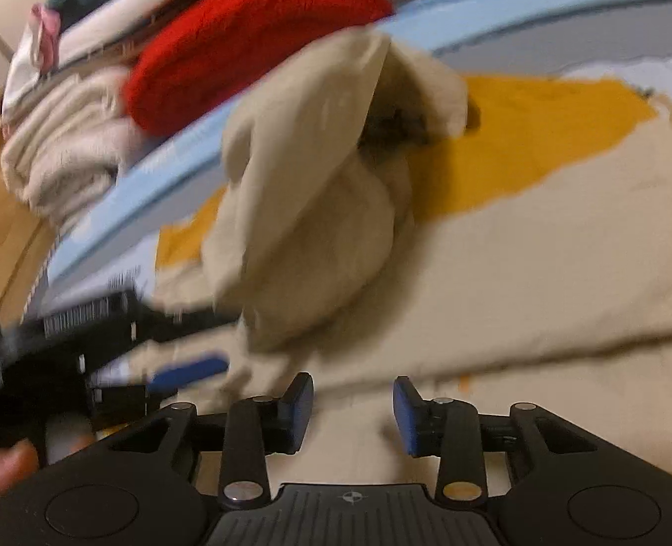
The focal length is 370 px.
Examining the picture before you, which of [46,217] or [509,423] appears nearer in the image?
[509,423]

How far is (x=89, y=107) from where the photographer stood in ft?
2.378

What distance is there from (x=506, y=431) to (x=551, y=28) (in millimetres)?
633

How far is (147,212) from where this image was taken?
2.301 ft

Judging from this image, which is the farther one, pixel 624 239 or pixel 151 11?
pixel 151 11

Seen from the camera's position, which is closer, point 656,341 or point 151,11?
point 656,341

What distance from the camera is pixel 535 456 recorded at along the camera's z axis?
0.195ft

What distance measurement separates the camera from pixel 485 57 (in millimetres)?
445

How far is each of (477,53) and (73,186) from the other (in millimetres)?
1049

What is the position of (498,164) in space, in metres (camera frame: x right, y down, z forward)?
(0.136, -0.094, 0.284)

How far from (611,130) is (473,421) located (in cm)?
30.7

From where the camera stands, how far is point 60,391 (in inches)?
7.45

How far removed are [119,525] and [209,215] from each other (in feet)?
1.493

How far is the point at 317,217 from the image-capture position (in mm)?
240

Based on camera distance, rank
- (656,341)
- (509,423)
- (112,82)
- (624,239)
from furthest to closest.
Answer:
(112,82) > (624,239) > (656,341) > (509,423)

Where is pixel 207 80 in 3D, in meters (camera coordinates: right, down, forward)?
(-0.267, -0.399, 0.660)

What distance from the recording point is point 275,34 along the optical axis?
58.8 cm

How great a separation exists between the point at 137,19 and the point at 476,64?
2.402 feet

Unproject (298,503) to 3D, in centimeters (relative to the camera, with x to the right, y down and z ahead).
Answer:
(-0.7, 3.8, 5.3)

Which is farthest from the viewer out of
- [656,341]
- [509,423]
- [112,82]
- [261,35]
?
[112,82]

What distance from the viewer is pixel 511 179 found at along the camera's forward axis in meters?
0.271

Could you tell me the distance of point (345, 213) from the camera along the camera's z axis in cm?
24.6

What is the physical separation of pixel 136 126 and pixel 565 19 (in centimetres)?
91.7
